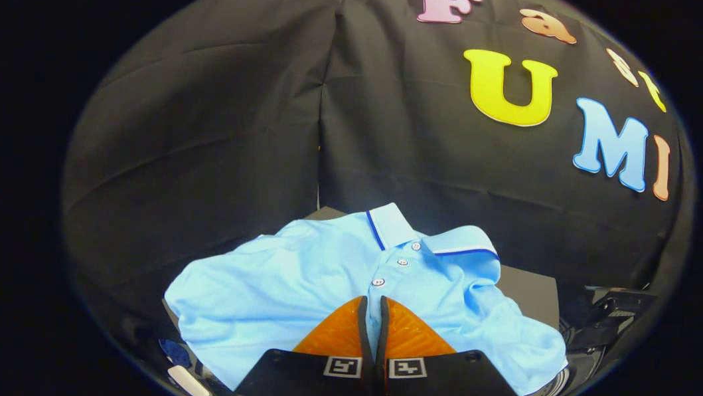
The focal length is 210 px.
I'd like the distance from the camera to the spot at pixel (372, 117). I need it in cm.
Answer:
69.7 cm
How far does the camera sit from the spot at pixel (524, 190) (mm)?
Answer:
534 mm
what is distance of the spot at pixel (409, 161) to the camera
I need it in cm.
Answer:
70.4 cm
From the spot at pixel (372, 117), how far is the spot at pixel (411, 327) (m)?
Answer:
0.728 m
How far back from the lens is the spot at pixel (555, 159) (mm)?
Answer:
437 mm
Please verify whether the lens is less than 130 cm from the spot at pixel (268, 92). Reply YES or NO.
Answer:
YES
